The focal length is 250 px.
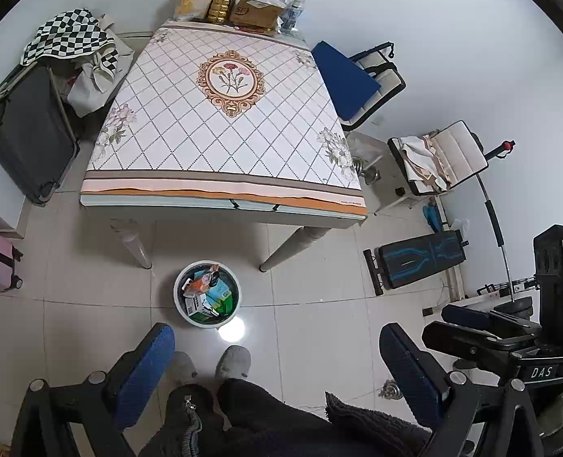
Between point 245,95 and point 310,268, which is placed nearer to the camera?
point 245,95

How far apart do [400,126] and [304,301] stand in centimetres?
162.9

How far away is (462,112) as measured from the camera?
151.5cm

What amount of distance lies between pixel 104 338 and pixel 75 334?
0.153m

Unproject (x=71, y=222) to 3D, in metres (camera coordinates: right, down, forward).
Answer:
(-1.022, -0.061, 0.907)

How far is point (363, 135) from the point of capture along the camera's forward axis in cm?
192.8

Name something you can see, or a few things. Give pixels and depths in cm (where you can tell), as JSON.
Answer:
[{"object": "dark suitcase", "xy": [29, 134]}, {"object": "diamond-pattern cloth", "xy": [224, 138], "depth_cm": 54.5}, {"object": "workout bench", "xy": [420, 260], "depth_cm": 150.2}, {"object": "round white trash bin", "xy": [177, 290], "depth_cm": 79.1}]

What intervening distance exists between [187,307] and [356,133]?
1808 mm

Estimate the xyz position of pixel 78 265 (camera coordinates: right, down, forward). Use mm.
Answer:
(-927, 142, 855)

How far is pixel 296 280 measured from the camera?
4.117 feet

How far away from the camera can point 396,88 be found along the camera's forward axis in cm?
103.0

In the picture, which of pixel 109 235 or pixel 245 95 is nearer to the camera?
pixel 245 95

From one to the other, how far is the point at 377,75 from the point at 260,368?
1605 millimetres

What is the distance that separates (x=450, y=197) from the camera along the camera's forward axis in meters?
1.925

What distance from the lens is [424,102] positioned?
1504 millimetres

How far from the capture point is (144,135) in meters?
0.472

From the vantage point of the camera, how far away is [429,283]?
169.6 cm

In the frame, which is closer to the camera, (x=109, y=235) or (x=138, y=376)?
(x=138, y=376)
